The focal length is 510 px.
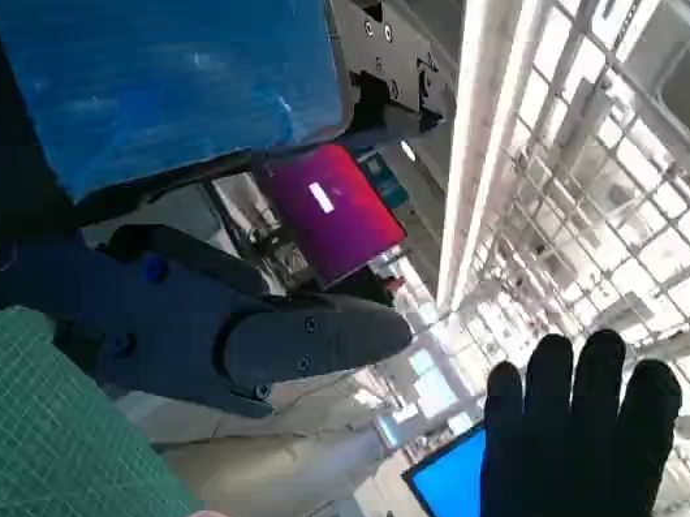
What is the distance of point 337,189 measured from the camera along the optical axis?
5.722 ft

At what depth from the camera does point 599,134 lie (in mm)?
3623

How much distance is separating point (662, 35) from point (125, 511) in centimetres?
335.8

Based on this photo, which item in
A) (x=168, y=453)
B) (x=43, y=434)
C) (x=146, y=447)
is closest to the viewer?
(x=43, y=434)

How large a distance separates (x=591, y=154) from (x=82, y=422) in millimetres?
4098

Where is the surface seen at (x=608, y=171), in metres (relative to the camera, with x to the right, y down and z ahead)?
(1.953, -0.646, 3.747)

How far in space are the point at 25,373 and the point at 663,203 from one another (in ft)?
12.697

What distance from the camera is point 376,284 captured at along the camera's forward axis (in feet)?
6.449

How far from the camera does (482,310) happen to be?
221.98 inches

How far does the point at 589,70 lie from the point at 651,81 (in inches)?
21.05

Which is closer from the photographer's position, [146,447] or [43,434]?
[43,434]

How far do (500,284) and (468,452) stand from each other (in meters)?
4.814

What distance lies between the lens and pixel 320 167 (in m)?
1.762

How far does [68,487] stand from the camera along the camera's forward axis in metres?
0.372

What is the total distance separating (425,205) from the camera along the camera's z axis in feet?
18.190

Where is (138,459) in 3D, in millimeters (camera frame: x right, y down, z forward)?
(-198, 192, 485)

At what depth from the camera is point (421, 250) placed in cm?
551.6

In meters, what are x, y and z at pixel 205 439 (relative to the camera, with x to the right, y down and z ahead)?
(-0.577, 0.747, 2.088)

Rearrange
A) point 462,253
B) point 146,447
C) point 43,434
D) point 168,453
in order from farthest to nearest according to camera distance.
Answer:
point 462,253
point 168,453
point 146,447
point 43,434

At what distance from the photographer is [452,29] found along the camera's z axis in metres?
4.294

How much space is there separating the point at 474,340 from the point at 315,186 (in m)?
4.246

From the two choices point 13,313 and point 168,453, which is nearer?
point 13,313
